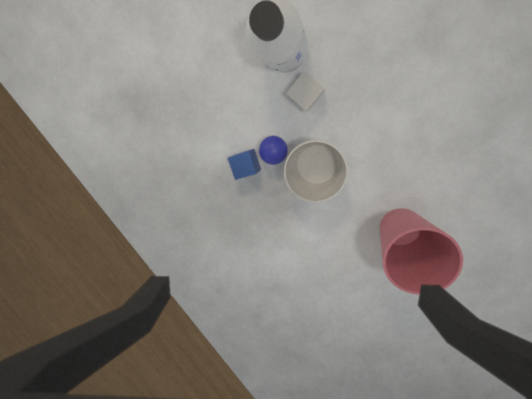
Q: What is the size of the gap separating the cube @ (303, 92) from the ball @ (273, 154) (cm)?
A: 5 cm
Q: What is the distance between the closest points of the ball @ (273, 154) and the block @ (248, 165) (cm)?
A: 1 cm
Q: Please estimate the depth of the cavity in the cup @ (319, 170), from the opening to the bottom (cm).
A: 5 cm
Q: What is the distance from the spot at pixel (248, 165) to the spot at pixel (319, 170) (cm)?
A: 10 cm
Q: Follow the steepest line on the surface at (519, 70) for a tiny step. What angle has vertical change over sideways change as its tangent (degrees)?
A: 0°
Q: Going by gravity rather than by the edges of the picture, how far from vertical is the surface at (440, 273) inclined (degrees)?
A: 7°
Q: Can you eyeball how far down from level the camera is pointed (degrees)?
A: 70°
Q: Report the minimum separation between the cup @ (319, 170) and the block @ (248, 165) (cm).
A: 5 cm
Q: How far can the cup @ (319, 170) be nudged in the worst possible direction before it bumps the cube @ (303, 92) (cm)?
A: 4 cm
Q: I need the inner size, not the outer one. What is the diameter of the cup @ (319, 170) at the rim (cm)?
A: 7 cm
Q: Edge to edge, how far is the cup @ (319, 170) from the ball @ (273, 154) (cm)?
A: 1 cm
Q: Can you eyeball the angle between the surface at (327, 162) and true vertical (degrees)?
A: 90°
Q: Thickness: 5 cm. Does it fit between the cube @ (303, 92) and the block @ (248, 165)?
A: yes
